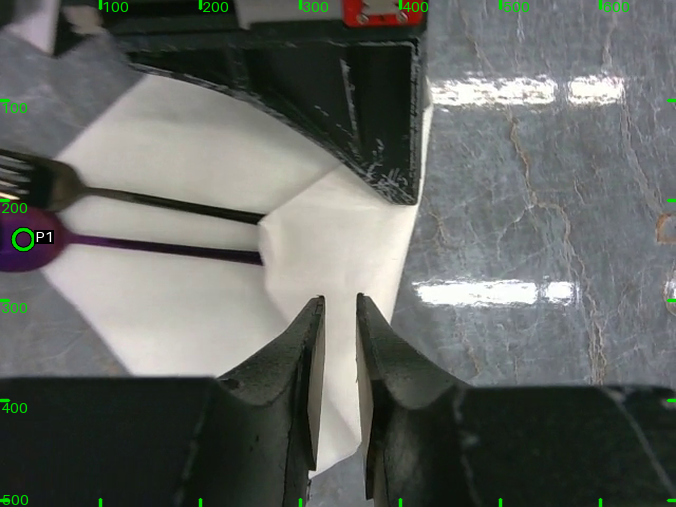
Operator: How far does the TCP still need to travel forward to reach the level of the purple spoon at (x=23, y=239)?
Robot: Roughly 4.6cm.
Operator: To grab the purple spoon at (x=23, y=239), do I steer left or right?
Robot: It's left for the purple spoon at (x=23, y=239).
